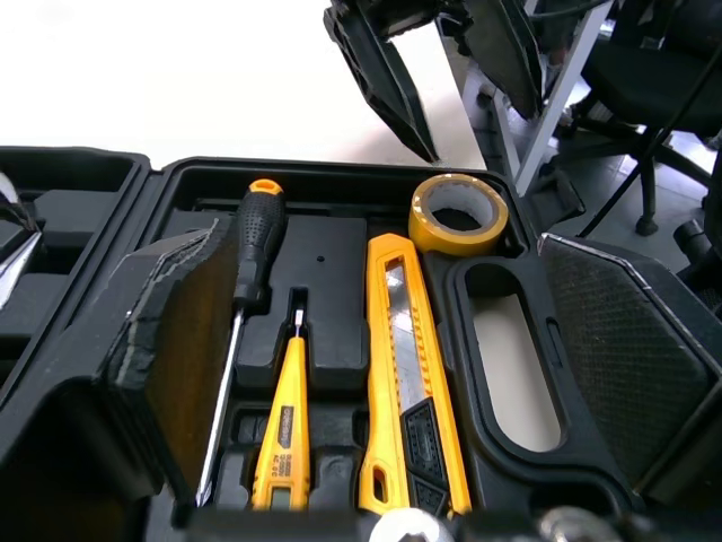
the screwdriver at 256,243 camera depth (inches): 8
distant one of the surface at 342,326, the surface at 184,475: surface at 342,326
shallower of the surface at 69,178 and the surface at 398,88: surface at 398,88
